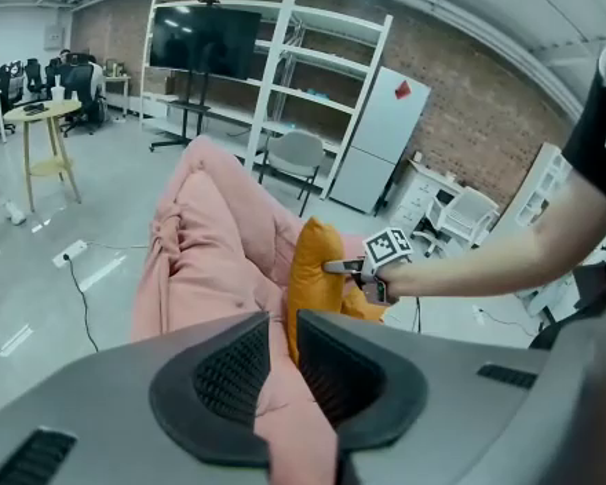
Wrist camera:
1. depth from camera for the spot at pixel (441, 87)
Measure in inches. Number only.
71.2
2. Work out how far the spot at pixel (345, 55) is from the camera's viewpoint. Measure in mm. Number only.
1835
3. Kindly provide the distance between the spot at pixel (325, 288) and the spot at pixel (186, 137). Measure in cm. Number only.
270.3
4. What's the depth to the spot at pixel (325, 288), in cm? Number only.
51.0
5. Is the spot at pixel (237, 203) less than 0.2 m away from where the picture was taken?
No.
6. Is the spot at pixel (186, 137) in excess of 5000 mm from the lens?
No.
